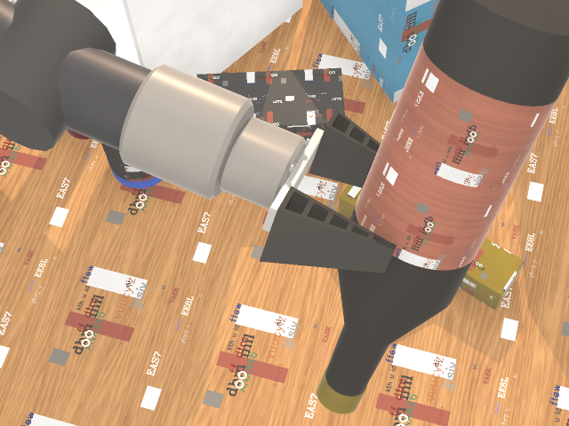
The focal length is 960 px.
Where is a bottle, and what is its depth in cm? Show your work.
Pixel: (445, 169)
Endpoints: (369, 172), (492, 223)
Span in the image = sqrt((492 - 369)**2 + (223 - 172)**2) = 133 px
Actual span ~ 7.4 cm
Depth = focal length * actual span / span in the image = 960 * 7.4 / 133 = 53.4 cm
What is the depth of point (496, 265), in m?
0.889
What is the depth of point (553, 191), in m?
0.965
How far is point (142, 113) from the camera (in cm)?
54.4
